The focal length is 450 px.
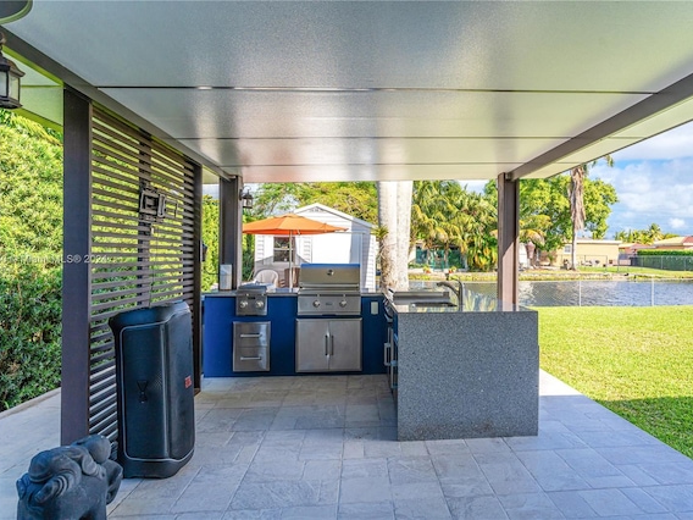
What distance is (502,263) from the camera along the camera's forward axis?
18.5 feet

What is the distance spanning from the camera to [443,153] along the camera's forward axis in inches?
179

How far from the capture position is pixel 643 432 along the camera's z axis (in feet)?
11.7

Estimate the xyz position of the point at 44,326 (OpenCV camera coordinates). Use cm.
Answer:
(-303, 67, 444)

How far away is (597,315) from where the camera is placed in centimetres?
1086

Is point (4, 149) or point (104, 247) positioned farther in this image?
point (4, 149)

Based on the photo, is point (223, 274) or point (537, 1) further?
point (223, 274)

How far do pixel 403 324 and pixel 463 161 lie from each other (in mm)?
2375

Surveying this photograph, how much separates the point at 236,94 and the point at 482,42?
1502 millimetres

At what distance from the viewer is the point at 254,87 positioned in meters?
2.70

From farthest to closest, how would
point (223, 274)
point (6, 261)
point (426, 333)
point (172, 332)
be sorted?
1. point (223, 274)
2. point (6, 261)
3. point (426, 333)
4. point (172, 332)

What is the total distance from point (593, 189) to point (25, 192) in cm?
2899

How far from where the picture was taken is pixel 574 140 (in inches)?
156

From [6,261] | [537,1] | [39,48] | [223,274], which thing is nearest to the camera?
[537,1]

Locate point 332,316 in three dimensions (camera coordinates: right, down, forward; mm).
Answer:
(-166, 666, 5241)

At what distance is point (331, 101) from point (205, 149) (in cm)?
190

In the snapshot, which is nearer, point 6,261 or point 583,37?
point 583,37

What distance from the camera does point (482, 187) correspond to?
26.9 m

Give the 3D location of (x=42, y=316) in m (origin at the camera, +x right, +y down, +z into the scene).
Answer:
(-3.06, 0.57, 4.46)

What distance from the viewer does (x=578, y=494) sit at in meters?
2.62

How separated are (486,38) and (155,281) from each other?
3.06 metres

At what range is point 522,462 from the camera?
120 inches

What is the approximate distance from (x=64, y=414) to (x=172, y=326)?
31.4 inches
